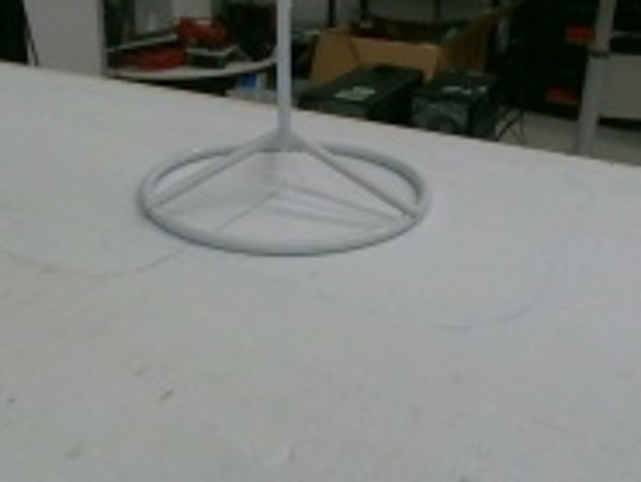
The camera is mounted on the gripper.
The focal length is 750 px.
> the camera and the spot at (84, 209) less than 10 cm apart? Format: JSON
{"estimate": false}
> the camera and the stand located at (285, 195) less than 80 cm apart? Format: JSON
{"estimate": true}
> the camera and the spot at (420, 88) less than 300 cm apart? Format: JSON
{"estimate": true}
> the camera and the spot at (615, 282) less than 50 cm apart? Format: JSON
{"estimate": true}
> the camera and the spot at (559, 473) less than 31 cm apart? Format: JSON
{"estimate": true}
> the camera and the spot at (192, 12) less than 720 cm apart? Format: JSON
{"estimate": true}
